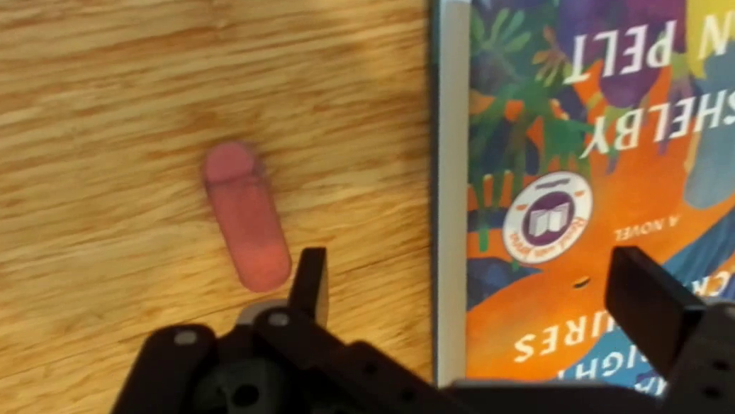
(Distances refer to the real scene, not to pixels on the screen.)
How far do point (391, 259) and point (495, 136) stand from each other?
76 mm

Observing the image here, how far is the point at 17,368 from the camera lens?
0.19m

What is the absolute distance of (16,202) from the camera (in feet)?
0.55

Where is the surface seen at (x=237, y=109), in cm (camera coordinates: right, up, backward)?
(-4.4, 3.3, -17.7)

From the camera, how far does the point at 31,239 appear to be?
174 millimetres

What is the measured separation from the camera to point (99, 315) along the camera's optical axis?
194 mm

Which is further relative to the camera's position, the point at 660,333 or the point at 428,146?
the point at 428,146

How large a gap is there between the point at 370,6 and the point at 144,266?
12.3cm

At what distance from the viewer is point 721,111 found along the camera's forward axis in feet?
0.65

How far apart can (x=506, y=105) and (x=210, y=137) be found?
10.0cm

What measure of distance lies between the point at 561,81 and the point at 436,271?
0.10 metres

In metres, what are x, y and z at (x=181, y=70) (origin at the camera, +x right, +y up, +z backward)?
(-0.059, 0.044, -0.166)

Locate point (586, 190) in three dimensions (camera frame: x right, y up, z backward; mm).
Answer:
(83, 6, -196)

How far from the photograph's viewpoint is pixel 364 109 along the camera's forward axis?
0.19 metres

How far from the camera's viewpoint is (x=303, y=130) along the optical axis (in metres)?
0.19

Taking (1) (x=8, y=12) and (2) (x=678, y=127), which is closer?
(1) (x=8, y=12)

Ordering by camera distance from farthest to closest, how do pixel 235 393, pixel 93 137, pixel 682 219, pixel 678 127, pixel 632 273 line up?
pixel 682 219 → pixel 678 127 → pixel 93 137 → pixel 632 273 → pixel 235 393

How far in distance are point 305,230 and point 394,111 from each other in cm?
5.8

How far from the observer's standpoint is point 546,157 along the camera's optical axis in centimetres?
18.4

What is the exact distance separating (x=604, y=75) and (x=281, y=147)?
114mm

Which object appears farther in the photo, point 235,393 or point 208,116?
point 208,116

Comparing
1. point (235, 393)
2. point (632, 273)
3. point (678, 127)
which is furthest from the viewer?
point (678, 127)

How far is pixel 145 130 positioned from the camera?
17.1 cm
